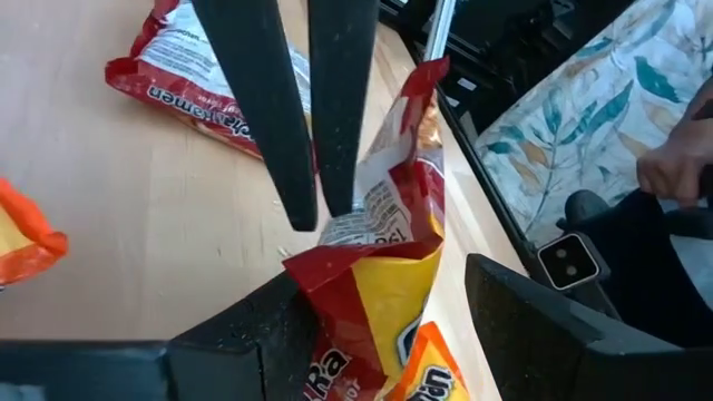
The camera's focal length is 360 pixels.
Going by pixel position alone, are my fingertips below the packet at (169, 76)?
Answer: yes
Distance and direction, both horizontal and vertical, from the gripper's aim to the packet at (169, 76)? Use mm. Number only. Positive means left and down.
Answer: [119, -54]
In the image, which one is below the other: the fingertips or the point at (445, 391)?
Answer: the point at (445, 391)
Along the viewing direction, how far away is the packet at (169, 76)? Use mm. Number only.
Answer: 205
